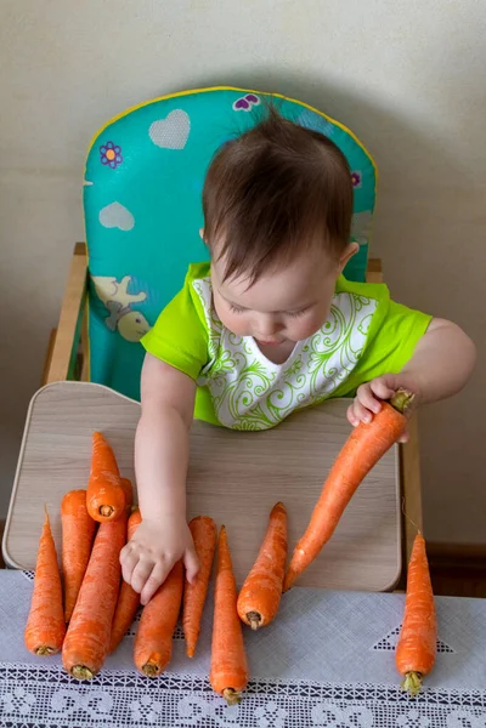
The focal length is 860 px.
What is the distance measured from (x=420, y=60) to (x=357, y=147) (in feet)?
0.42

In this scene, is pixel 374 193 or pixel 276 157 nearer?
pixel 276 157

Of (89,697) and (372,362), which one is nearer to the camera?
(89,697)

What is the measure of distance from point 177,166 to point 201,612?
22.4 inches

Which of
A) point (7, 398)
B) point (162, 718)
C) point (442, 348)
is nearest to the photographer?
point (162, 718)

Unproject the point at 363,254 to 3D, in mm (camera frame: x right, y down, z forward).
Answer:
(166, -151, 1175)

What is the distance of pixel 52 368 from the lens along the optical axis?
1.15 m

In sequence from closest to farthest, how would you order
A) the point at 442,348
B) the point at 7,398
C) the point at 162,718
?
1. the point at 162,718
2. the point at 442,348
3. the point at 7,398

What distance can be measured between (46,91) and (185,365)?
1.36ft

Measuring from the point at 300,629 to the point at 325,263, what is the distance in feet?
1.19

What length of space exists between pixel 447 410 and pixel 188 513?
2.44 feet

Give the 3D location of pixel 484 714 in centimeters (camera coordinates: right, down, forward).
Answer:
(22, 32, 79)

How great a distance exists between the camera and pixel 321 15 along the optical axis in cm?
103

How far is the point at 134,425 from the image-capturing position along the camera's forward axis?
3.38 ft

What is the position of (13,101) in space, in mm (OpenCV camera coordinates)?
(-302, -347, 1130)

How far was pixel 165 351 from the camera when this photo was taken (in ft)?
3.36

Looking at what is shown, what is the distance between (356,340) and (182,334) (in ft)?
0.70

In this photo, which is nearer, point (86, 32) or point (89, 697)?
point (89, 697)

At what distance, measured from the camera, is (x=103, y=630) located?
803 mm

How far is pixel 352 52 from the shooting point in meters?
1.06

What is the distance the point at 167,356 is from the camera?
3.35ft

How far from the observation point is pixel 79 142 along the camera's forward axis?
1178mm

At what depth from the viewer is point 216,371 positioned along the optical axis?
3.52 ft
